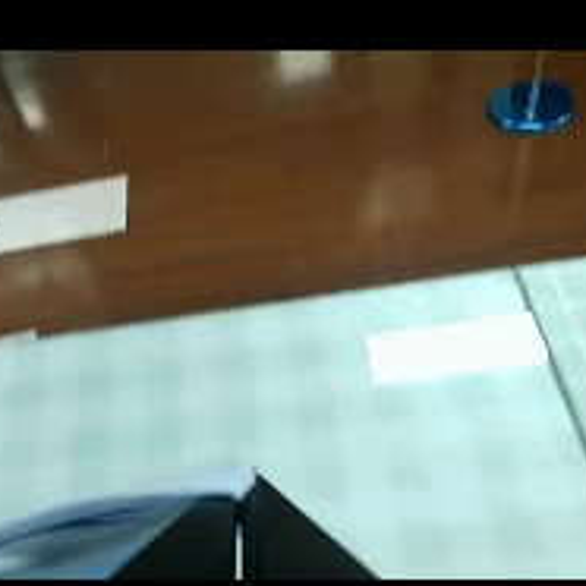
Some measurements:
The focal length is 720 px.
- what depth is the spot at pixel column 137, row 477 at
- 68.8 cm.
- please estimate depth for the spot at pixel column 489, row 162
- 97.1 cm.
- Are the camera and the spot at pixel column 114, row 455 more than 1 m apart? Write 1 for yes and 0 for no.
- 0
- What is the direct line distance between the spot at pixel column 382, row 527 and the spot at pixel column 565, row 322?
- 29.9 cm.
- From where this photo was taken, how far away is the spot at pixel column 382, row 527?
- 63.5 cm.
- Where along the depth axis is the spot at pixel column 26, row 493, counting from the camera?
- 68.5 cm.
